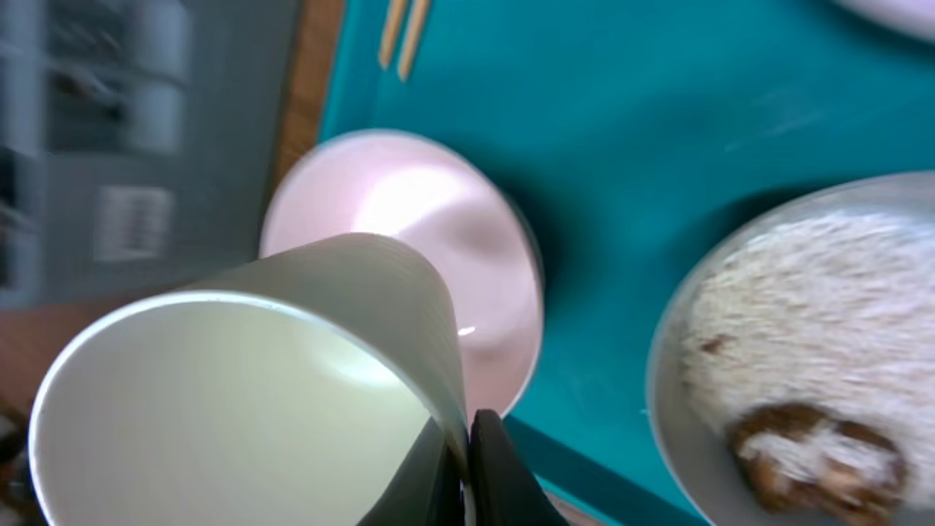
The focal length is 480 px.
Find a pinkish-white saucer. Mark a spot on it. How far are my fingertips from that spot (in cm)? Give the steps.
Where the fingertips would meet: pixel (462, 435), depth ≈ 9.5 cm
Pinkish-white saucer: pixel (382, 181), depth ≈ 18.8 cm
Forward = object depth - fingertip depth = 18.8 - 9.5 = 9.3 cm
Right of the fingertips ≈ -3.2 cm
Down from the fingertips ≈ -6.6 cm
Total distance = sqrt(forward^2 + right^2 + down^2) = sqrt(9.3^2 + (-3.2)^2 + (-6.6)^2) = 11.8 cm
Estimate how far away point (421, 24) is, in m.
0.198
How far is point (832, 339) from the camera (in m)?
0.151
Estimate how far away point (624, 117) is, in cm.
17.5
